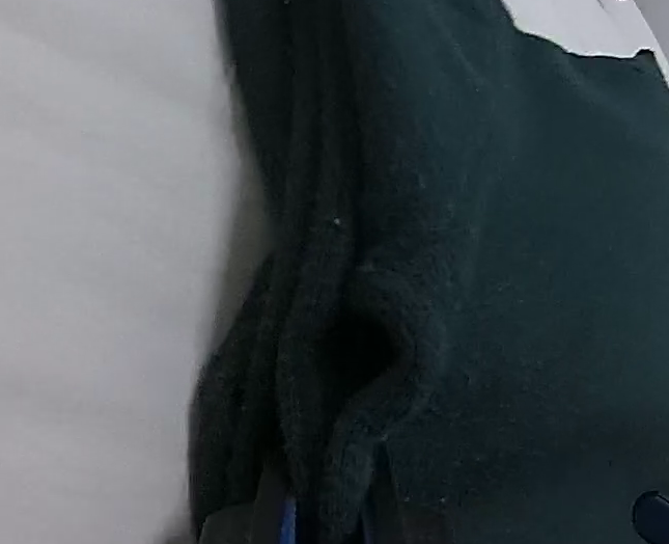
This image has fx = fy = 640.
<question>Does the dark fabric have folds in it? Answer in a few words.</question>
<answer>Yes, it is folded.</answer>
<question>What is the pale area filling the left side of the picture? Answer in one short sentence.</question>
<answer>It is a plain, whitish surface.</answer>
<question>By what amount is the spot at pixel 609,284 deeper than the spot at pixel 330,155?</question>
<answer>by 1.6 inches</answer>
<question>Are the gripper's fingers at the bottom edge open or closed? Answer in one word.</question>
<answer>Closed</answer>
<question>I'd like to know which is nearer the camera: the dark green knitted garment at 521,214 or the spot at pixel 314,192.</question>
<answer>Closer: the spot at pixel 314,192</answer>
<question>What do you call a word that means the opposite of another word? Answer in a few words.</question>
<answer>An antonym.</answer>
